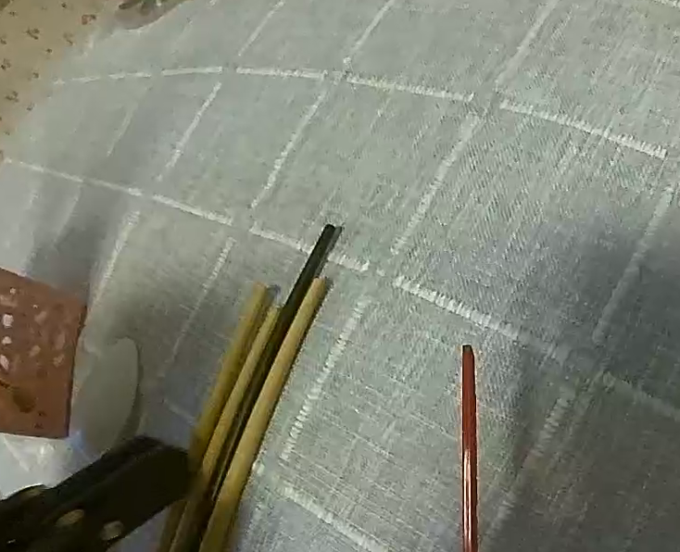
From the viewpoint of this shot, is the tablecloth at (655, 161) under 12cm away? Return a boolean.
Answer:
False
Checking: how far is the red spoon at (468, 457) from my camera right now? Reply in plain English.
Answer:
12.6cm or so.
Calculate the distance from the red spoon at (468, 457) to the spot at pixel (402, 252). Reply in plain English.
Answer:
It's about 7.6cm.
